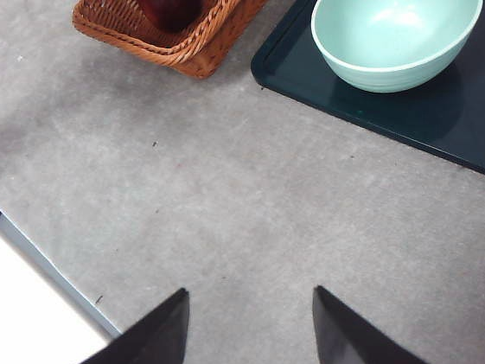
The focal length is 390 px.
**Question:** With pixel x increasing to the right, is the image centre's x minus the bowl located at column 383, row 45's x-coordinate positive or negative?
**Answer:** negative

**Question:** Someone directly behind the camera, looking where it looks, wants to face the bowl located at column 383, row 45. Should they turn left or right?
**Answer:** right

**Question:** Pulling the dark tray located at column 460, row 117 toward the side edge of the photo it's closest to: right or left?
**Answer:** right

